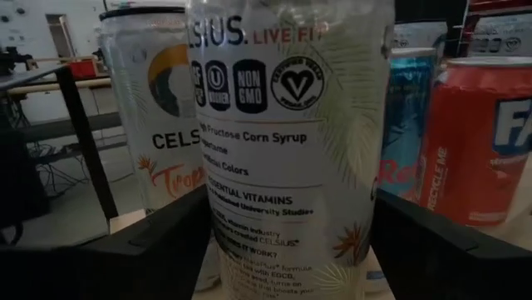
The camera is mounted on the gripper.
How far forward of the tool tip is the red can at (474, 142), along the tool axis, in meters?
Something like 0.068 meters.
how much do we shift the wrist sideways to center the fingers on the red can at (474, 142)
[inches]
It comes to 4.8 inches to the right.
